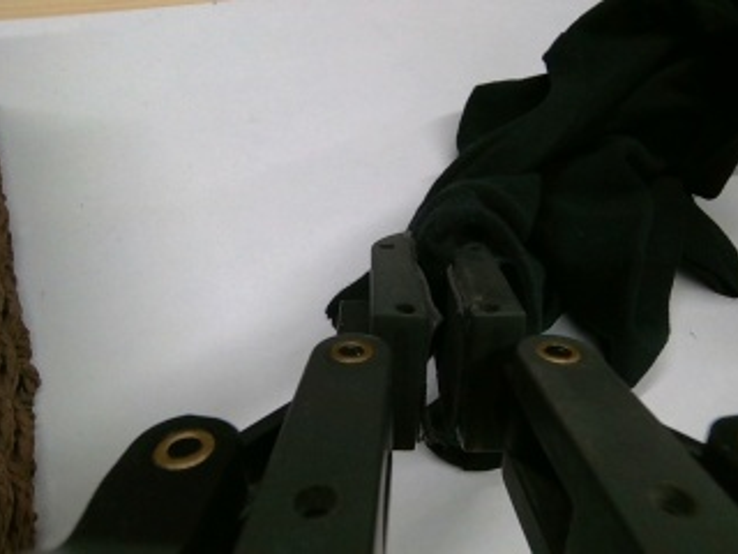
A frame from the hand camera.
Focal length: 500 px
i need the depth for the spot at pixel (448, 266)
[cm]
Estimated at 10.5 cm.
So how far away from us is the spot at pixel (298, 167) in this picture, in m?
Estimated at 0.288 m.
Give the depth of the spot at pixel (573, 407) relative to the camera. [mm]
Estimated at 63 mm.
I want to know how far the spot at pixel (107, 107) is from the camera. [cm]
The spot at pixel (107, 107) sits about 29.7 cm away.
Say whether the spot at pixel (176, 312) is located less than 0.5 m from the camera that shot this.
yep
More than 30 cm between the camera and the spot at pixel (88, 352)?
nope
